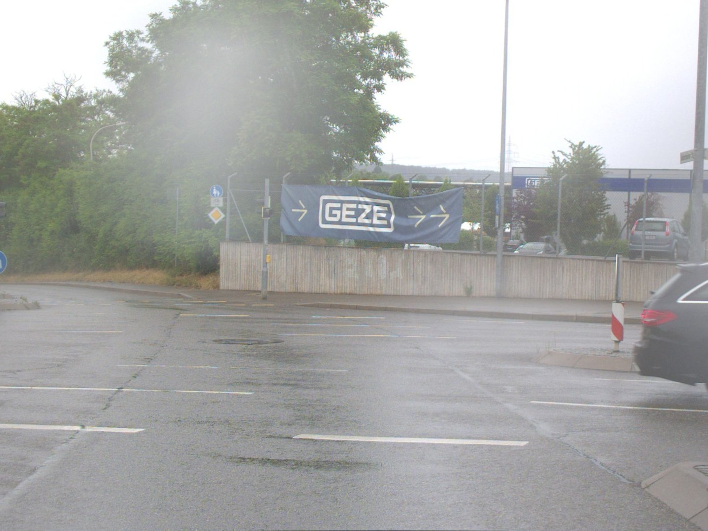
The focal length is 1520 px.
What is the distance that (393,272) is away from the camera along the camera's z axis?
42499mm

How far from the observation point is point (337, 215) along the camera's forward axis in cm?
4422

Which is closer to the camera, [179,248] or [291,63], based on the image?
[291,63]

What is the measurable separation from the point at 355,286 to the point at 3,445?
106ft

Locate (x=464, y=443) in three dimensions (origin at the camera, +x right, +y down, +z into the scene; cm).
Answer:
(84, 134, 1153)

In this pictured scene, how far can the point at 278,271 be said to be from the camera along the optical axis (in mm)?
41417

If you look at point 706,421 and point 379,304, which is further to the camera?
point 379,304

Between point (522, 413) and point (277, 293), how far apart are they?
28359mm

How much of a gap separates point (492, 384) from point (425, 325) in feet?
41.5

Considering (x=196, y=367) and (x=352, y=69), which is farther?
(x=352, y=69)

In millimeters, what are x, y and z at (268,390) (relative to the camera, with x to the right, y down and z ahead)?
(-887, 1291, 15833)

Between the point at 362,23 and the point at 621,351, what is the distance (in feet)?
122

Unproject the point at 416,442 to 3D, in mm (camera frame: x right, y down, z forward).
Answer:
(476, 1347, 11616)

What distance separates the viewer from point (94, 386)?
1619cm

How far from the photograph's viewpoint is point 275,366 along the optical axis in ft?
61.5

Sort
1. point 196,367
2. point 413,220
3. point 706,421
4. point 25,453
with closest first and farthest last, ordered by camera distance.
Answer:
point 25,453
point 706,421
point 196,367
point 413,220

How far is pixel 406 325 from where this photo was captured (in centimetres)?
2897

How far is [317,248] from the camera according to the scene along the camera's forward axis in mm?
44569

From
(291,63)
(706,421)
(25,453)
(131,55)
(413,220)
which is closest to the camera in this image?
(25,453)

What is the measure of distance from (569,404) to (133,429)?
4.43m

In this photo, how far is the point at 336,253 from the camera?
144ft

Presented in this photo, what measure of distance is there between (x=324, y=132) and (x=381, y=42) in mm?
4055

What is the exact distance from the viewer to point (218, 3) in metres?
58.4
